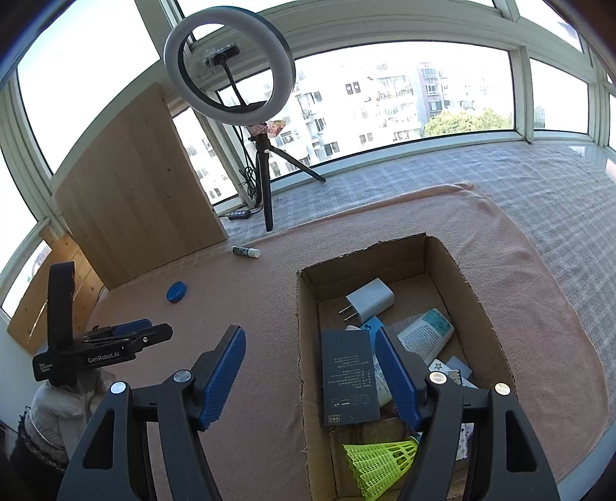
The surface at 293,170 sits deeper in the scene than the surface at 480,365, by 421 mm.
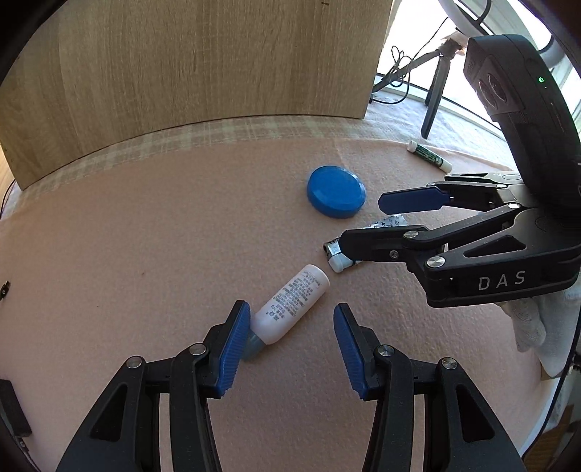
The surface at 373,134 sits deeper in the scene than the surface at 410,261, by 158 mm.
